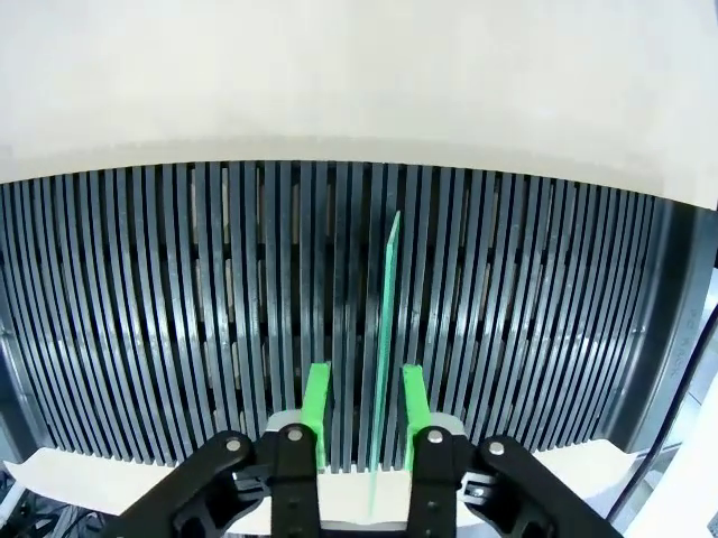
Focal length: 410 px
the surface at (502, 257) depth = 19.1 cm
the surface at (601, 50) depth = 18.3 cm
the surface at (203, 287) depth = 18.2 cm
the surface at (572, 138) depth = 19.9 cm
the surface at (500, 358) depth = 21.3 cm
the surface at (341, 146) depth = 19.0 cm
